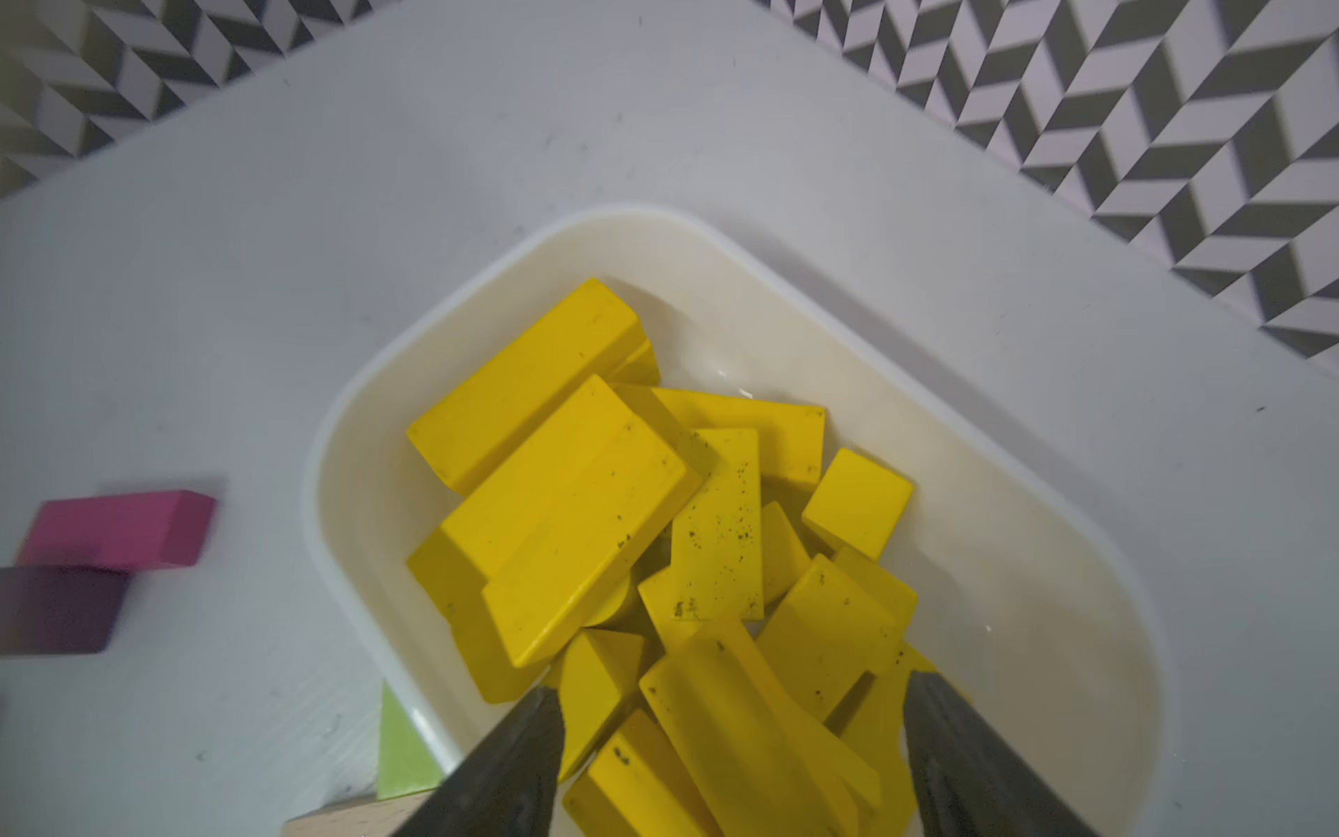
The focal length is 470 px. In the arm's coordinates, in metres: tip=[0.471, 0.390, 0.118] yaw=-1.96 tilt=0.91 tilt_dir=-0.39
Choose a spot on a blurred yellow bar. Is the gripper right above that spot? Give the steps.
Blurred yellow bar: at (738, 725)
Going straight down, the gripper lands at: (717, 697)
Error right in the image ~ 0.006 m
Error up in the image ~ -0.006 m
Image right, in the arm's axes = (cos(yaw), sin(yaw)) = (cos(-1.96), sin(-1.96)) = (-0.379, -0.925)
Image up, in the arm's axes = (-sin(yaw), cos(yaw)) = (0.925, -0.379)
Move = error right * image right + error up * image up = 0.006 * (-0.379, -0.925) + (-0.006) * (0.925, -0.379) = (-0.008, -0.003) m
Goal = tip + move = (0.471, 0.390) + (-0.008, -0.003) = (0.463, 0.387) m
Distance to move = sqrt((-0.008)**2 + (-0.003)**2) = 0.009 m
Lined up (within 0.02 m)? 0.009 < 0.02, so yes
